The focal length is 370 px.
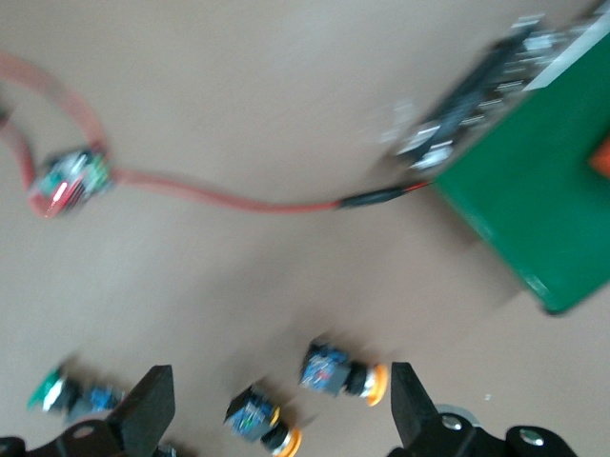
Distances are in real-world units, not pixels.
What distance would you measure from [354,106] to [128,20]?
179 millimetres

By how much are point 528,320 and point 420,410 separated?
30.5 centimetres

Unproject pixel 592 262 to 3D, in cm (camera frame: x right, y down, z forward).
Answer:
(20.2, 2.1, 26.0)

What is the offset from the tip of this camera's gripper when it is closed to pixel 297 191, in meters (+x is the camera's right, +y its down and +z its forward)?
(0.002, -0.097, 0.150)

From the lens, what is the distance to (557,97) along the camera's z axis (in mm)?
223

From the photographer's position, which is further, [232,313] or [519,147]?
[232,313]

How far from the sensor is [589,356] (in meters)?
0.373

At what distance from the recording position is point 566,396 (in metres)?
0.390

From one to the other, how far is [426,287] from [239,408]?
21.6cm

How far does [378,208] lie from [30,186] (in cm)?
29.6

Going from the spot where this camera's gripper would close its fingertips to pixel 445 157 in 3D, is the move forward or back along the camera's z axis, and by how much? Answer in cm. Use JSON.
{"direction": "forward", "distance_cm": 7.4}

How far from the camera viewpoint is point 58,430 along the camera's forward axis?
40.2 cm

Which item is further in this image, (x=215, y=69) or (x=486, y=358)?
(x=486, y=358)

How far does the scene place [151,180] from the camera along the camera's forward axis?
0.310 metres

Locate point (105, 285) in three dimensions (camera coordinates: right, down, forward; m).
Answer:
(-0.189, 0.049, 0.342)

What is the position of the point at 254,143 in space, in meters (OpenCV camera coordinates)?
(-0.043, -0.073, 0.300)

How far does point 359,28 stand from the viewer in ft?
0.894

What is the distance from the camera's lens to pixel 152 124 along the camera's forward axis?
29.5 cm

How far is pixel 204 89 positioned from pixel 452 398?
0.385 meters

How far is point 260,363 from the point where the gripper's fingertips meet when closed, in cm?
22.4

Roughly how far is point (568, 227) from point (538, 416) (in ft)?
0.861

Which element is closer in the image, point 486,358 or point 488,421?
point 486,358

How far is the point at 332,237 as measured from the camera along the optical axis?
32.8cm

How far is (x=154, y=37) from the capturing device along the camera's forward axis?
0.898ft

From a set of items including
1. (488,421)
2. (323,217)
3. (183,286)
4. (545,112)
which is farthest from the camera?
(488,421)

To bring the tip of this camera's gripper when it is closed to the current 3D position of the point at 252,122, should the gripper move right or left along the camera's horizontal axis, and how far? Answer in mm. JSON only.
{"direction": "left", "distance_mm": 34}

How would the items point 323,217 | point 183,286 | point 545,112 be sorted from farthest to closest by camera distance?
1. point 183,286
2. point 323,217
3. point 545,112
